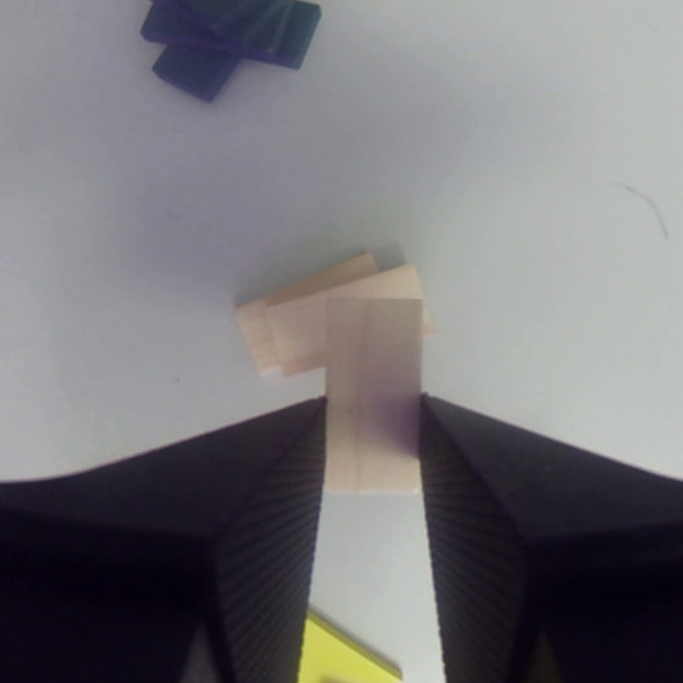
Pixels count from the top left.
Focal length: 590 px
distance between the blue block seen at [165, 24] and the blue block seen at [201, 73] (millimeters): 19
